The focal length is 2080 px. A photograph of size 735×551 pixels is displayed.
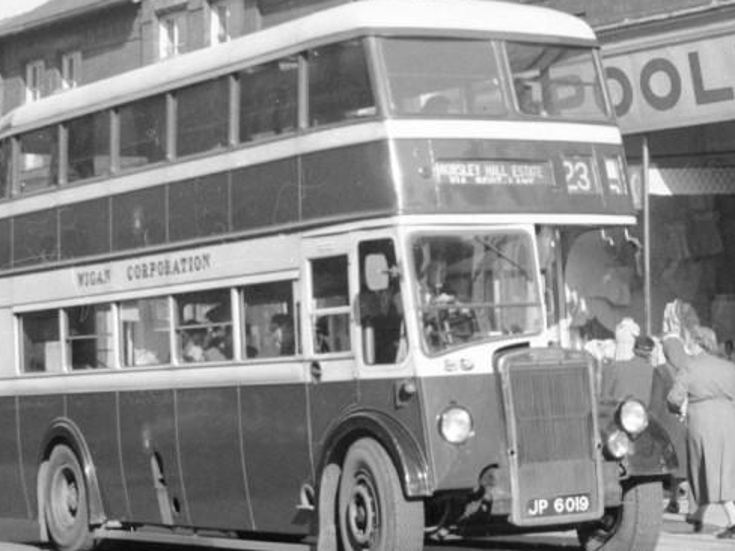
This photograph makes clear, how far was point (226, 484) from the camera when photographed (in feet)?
53.4

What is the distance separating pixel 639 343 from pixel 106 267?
179 inches

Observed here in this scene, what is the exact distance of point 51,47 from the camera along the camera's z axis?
3784 centimetres

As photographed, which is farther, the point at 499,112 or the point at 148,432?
the point at 148,432

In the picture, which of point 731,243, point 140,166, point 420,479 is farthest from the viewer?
point 731,243

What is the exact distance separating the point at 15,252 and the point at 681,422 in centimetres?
626

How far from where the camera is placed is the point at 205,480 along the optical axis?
16.6 m

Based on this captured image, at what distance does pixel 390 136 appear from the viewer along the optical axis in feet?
46.5

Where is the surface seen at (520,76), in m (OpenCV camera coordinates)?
(1.09, -1.43, 14.84)

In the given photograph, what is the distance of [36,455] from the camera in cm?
1918

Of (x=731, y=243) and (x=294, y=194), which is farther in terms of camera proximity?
(x=731, y=243)

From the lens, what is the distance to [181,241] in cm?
1653

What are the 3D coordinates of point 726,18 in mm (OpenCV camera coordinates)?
(3632, -2596, 20894)

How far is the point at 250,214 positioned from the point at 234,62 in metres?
1.18

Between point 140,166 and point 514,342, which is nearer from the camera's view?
point 514,342

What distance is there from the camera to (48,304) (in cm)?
1872

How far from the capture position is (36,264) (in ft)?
61.9

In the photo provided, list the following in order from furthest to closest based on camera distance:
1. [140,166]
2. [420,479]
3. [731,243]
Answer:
[731,243], [140,166], [420,479]

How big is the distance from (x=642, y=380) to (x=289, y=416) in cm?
276

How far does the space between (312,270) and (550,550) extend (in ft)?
12.8

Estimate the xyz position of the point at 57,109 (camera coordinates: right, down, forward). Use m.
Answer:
(-2.72, -1.47, 18.42)

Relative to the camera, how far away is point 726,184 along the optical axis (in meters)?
21.5

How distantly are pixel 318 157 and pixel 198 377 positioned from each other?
258 centimetres
